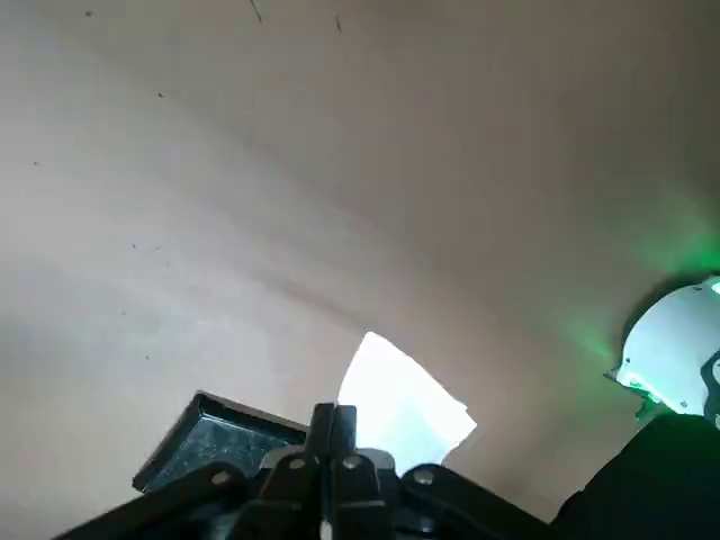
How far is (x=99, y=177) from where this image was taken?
12.05 inches

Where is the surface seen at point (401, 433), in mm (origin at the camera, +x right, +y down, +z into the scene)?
(15, 62, 167)

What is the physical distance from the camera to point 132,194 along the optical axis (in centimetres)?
31.8

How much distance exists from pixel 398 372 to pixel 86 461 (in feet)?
1.31

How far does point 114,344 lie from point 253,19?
0.28 metres

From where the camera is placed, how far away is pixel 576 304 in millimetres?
519

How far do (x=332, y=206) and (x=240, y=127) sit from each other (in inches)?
3.78

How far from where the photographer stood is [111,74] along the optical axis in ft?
0.92

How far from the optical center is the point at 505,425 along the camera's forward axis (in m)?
0.59

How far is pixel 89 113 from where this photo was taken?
28.6 cm

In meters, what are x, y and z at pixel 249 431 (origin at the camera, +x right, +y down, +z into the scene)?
(-0.113, 0.161, 0.439)

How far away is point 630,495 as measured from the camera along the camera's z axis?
27.24 inches

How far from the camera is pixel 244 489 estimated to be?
0.10 meters

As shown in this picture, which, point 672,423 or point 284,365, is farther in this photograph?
point 672,423

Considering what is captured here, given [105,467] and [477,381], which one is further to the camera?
[477,381]

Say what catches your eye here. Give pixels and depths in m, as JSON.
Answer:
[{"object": "filter paper", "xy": [395, 406], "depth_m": 0.170}]

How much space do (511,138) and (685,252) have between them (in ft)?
1.04

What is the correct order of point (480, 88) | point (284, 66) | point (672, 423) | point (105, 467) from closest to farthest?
point (284, 66) → point (480, 88) → point (105, 467) → point (672, 423)
